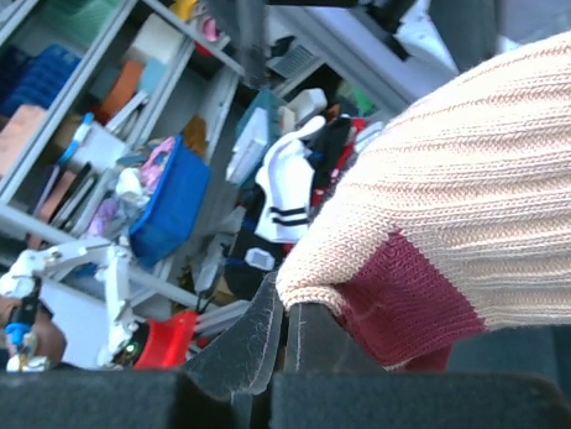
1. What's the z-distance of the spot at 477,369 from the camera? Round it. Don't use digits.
Seventeen inches
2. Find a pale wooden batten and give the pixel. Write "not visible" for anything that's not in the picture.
not visible
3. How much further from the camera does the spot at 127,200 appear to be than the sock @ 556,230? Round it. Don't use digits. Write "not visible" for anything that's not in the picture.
Sixty-four inches
